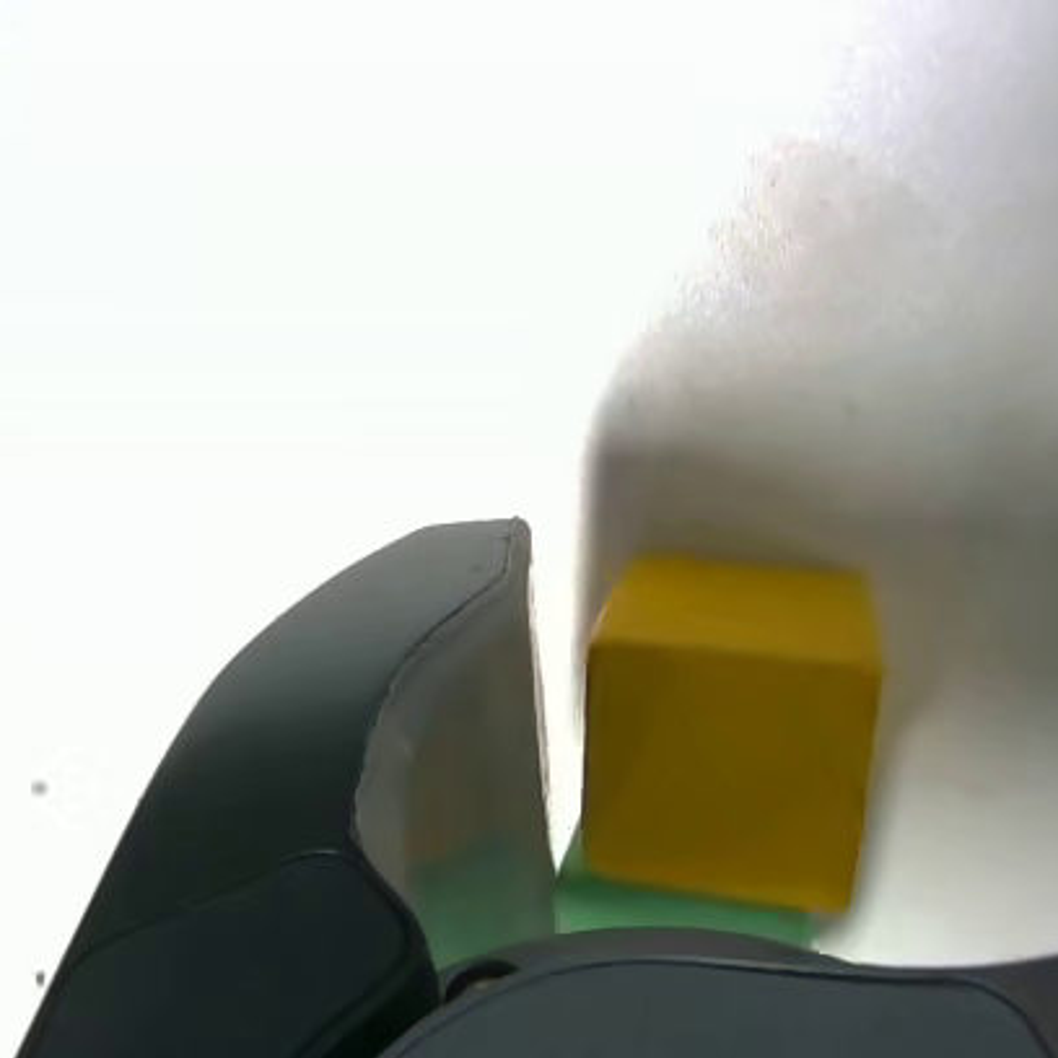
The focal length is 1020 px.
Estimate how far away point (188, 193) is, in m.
0.18
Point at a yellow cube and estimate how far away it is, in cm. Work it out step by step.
Location: (732, 675)
Endpoints: (587, 713), (873, 747)
Size in the image = √((873 − 587)² + (747 − 713)²) = 288 px
Physical size ≈ 3.7 cm
Depth = focal length × physical size / size in the image = 1020 × 3.7 / 288 = 13.1 cm
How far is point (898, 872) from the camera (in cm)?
18.7
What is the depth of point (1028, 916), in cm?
18.4
